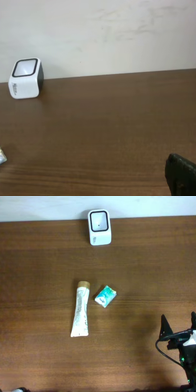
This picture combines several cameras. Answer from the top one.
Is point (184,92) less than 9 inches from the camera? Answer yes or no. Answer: No
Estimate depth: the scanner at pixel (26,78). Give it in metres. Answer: 0.501 metres
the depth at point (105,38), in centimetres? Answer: 57.5 centimetres
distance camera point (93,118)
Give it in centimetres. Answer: 41.4 centimetres
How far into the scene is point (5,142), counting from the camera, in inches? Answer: 14.0 inches
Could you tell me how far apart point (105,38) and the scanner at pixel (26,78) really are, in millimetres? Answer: 280 millimetres
